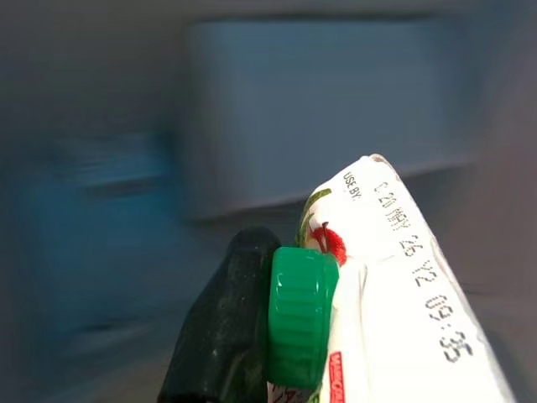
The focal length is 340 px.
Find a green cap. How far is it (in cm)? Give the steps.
Location: (299, 314)
Opposite edges: (287, 387), (308, 248)
Span in pixels = √((308 - 287)² + (387 - 248)²) = 141 px
Actual span ≈ 2.7 cm
Distance = focal length · actual span / span in pixels = 340 · 2.7 / 141 = 6.5 cm
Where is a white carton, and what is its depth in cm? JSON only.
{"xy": [395, 294], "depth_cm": 6.4}
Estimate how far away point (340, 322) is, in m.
0.064
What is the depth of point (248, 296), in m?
0.063
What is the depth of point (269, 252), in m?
0.074
